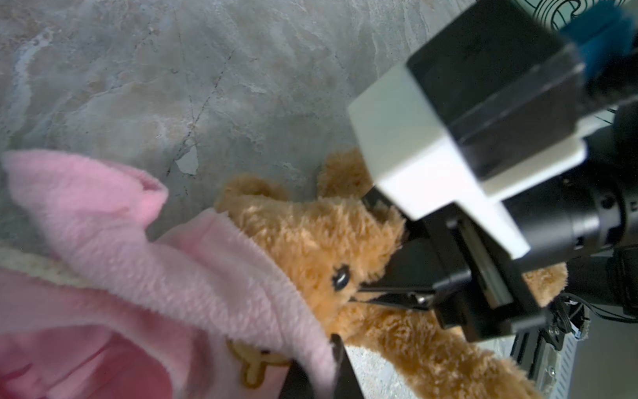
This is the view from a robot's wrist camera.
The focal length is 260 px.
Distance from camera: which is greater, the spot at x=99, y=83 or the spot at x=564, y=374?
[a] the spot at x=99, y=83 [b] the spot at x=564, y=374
b
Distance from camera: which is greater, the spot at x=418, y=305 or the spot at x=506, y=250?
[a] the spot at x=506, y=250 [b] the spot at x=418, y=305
b
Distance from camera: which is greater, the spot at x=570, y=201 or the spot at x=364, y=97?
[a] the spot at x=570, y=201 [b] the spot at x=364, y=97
a
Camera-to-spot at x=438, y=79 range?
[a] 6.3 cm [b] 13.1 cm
a
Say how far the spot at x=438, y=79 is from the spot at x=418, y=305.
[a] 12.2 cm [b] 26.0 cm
a
